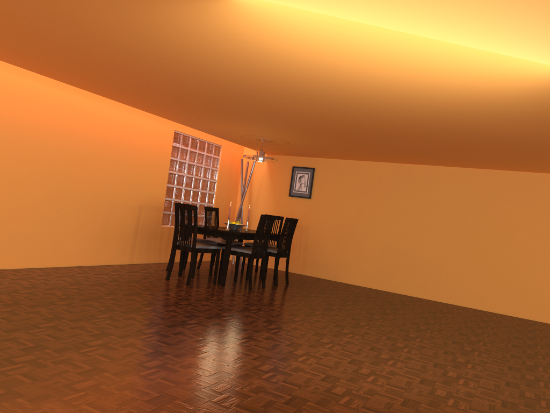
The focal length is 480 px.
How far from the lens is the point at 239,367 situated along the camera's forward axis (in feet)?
8.26

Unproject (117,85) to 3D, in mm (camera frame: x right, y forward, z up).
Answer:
(-1317, 3979, 1012)

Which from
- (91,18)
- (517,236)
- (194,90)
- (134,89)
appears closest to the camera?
(91,18)

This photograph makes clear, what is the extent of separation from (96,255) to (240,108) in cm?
239

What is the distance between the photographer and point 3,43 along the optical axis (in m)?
3.19

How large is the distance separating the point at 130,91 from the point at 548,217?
15.6ft

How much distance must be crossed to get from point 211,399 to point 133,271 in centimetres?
338

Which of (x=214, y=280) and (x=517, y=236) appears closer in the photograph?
(x=214, y=280)

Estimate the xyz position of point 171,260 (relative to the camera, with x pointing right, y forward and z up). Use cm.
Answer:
(-107, 493, -56)

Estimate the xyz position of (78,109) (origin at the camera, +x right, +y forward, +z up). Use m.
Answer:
(-1.99, 4.82, 0.98)

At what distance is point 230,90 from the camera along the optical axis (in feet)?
11.9

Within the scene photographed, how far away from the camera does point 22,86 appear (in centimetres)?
429

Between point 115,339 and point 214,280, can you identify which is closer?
point 115,339

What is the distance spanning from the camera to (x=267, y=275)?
6368mm

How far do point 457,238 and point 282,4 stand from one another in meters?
4.72

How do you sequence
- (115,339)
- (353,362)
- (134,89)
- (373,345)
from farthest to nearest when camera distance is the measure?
1. (134,89)
2. (373,345)
3. (353,362)
4. (115,339)

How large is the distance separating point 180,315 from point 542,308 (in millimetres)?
4282

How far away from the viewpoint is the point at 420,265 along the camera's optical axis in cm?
616

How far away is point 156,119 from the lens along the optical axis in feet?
19.0

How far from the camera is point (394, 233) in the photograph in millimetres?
6345

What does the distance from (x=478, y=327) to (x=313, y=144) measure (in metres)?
2.69

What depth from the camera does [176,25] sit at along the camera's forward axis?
2.44 metres

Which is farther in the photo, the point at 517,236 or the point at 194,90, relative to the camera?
the point at 517,236
